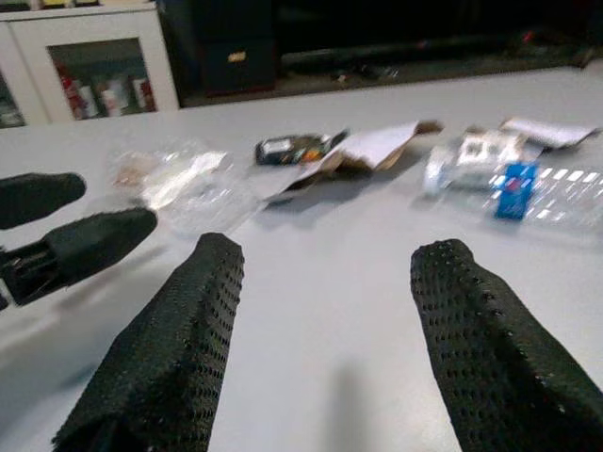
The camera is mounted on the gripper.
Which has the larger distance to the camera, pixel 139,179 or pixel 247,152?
Pixel 247,152 is deeper.

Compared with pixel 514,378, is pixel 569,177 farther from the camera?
yes

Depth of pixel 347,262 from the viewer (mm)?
The depth is 299 millimeters.

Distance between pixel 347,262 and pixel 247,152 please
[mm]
approx 276 millimeters

